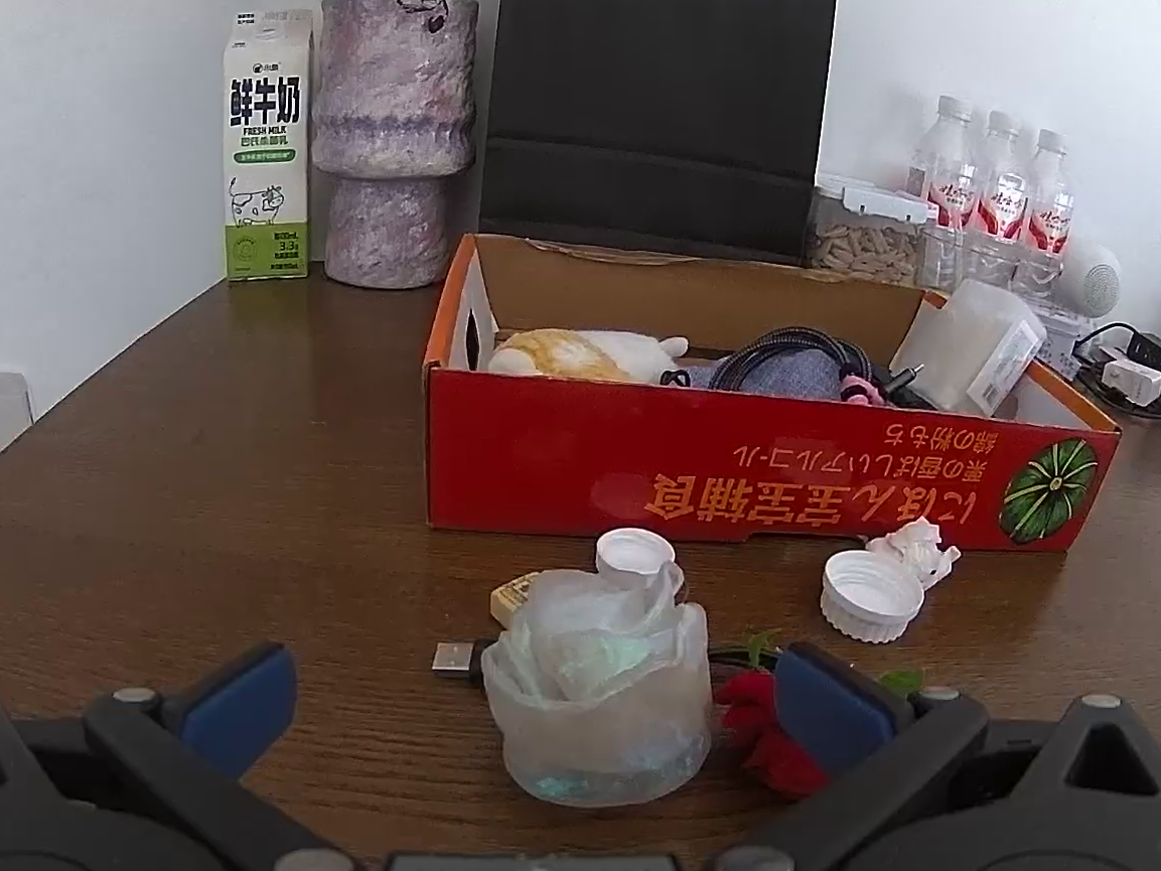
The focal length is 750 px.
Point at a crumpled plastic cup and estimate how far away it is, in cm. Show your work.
Location: (599, 697)
Edge pixels: (487, 694), (708, 680)
Size in pixels = sqrt((708 - 487)^2 + (694 - 680)^2) = 221 px
True size: about 5.4 cm
Depth = focal length * true size / size in pixels = 750 * 5.4 / 221 = 18.3 cm
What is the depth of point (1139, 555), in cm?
32.1
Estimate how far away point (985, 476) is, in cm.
29.1
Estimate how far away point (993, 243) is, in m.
0.588
